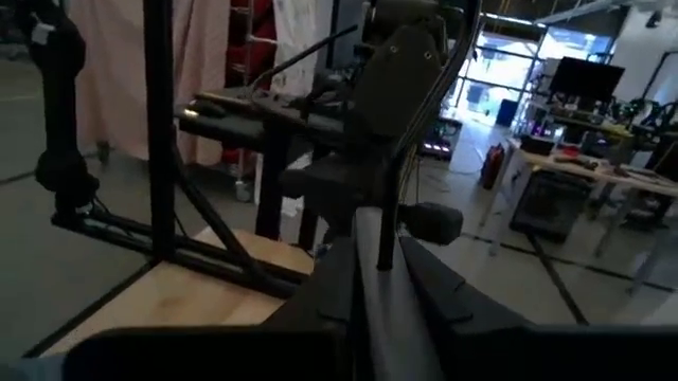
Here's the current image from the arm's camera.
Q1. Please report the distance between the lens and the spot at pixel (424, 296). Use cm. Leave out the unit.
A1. 6.9

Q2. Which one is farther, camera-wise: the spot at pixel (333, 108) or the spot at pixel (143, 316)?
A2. spot at pixel (333, 108)

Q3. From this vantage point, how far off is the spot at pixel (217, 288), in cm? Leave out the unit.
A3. 63.7

